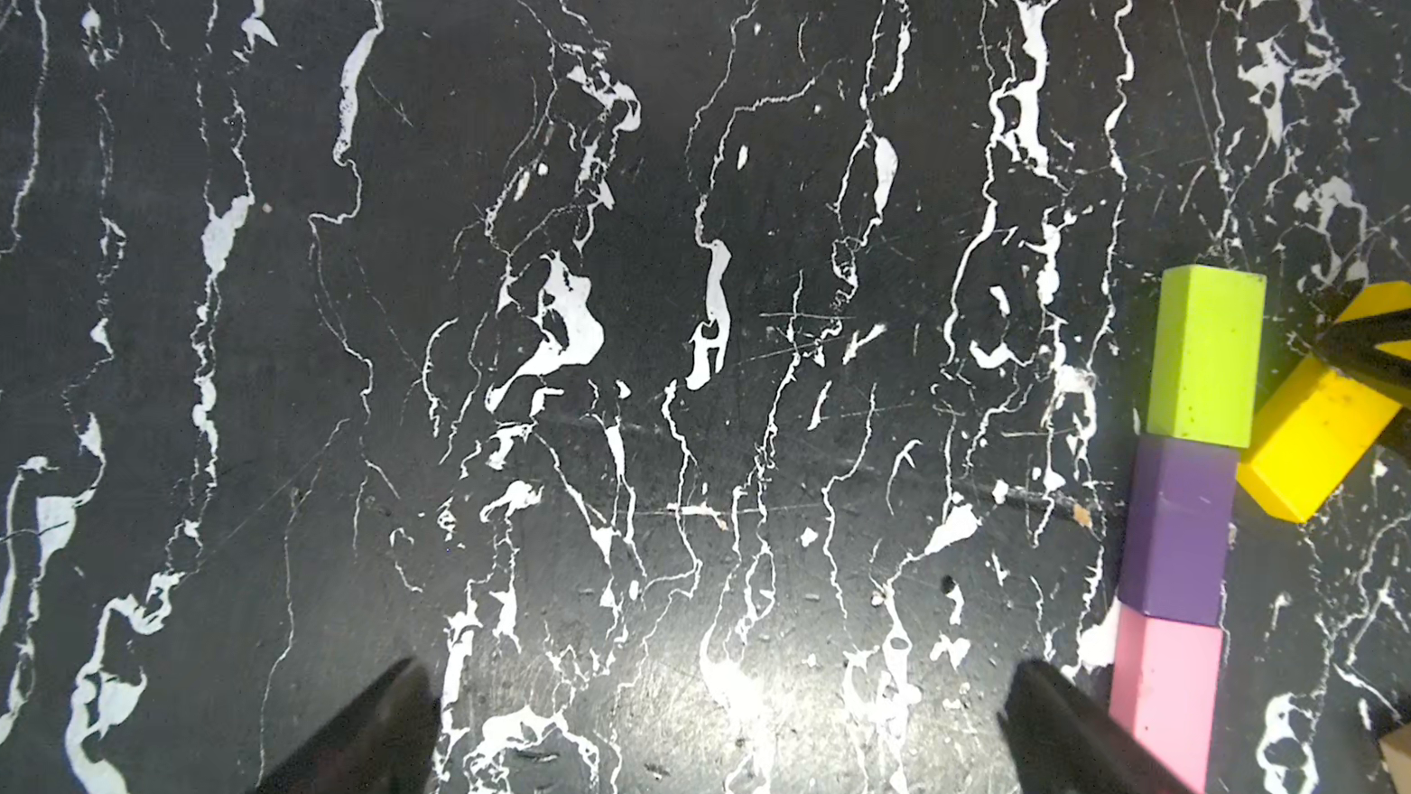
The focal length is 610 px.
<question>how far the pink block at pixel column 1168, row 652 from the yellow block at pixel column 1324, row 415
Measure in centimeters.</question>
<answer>10.0 cm</answer>
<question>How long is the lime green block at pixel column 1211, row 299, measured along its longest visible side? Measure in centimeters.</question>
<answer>6.0 cm</answer>
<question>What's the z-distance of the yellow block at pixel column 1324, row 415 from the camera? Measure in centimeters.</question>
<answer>22.2 cm</answer>
